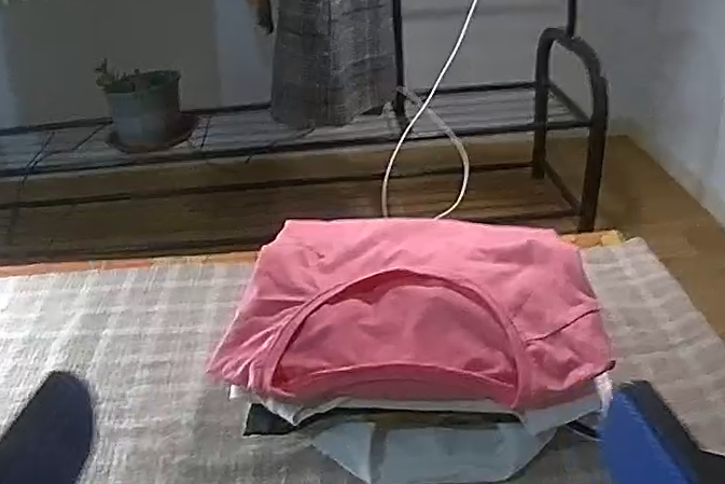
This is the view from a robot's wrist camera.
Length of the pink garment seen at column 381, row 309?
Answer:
Around 10.0 inches.
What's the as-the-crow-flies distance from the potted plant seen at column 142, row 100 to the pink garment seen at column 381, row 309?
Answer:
Around 31.8 inches.
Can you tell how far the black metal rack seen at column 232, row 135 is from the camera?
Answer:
Around 48.5 inches.
